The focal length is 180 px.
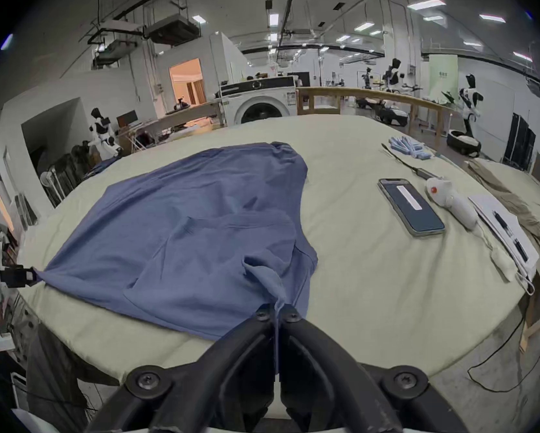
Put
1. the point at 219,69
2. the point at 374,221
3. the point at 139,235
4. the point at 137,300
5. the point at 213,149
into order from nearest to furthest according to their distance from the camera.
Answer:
1. the point at 137,300
2. the point at 374,221
3. the point at 139,235
4. the point at 213,149
5. the point at 219,69

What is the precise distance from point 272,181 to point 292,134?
0.38 m

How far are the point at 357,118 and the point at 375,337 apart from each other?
1065 millimetres

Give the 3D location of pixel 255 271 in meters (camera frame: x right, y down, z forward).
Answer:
(-0.011, 0.042, 0.135)

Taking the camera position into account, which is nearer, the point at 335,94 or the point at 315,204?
the point at 315,204

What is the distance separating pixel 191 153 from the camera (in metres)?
0.61

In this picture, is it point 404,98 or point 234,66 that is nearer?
point 404,98

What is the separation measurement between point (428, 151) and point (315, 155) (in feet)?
1.42

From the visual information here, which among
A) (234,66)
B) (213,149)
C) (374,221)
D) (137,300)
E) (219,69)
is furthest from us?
(234,66)

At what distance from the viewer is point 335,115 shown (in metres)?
0.93

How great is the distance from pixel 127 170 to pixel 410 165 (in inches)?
42.30

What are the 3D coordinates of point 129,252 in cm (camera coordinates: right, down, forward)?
(-22.0, 5.2, 23.0)

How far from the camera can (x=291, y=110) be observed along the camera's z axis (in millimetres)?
1309

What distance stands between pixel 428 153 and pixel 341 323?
0.60 metres

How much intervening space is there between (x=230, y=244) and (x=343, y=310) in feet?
0.48

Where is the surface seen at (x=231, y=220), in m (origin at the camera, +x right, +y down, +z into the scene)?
(-0.053, 0.005, 0.251)

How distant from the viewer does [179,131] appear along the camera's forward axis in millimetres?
3138

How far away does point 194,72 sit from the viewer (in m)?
4.71

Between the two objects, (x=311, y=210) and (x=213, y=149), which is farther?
(x=213, y=149)

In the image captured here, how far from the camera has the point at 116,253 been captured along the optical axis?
22.3 cm

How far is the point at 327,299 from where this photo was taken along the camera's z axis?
15.6 cm

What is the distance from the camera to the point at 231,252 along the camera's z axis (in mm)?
207

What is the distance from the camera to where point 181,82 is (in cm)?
489.0
